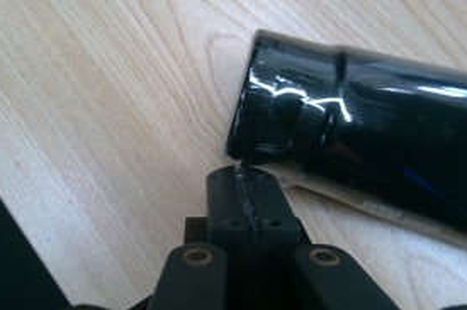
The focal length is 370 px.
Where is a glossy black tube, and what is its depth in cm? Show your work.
Pixel: (438, 139)
Edges: (393, 217), (433, 66)
Apparent size = √((433 - 393)² + (217 - 66)²) = 156 px
Actual size ≈ 4.3 cm
Distance from the camera = focal length × actual size / apparent size = 370 × 4.3 / 156 = 10.2 cm
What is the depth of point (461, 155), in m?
0.10
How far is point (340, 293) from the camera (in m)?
0.06
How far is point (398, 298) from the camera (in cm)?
12.0
